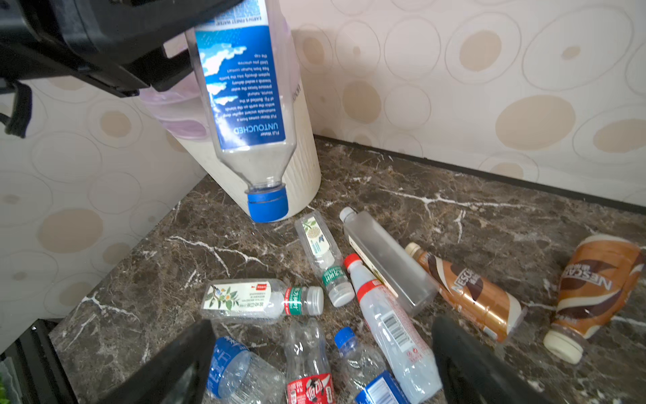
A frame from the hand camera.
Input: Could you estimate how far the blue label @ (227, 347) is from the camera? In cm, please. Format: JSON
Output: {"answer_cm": 33.6}
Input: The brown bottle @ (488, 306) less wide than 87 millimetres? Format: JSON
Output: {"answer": true}
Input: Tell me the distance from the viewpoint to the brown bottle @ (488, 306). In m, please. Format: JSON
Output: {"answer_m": 0.289}
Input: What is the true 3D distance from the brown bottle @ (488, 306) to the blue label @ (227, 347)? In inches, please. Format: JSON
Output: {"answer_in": 14.4}
